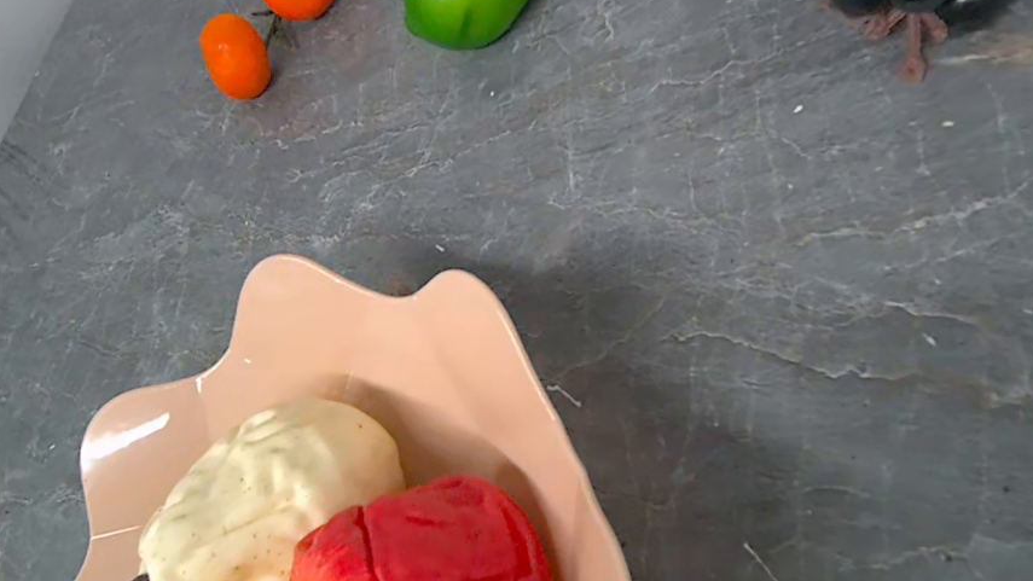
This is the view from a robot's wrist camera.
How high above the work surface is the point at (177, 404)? 5.2 cm
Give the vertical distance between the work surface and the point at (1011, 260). 0.0 cm
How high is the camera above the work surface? 24.7 cm
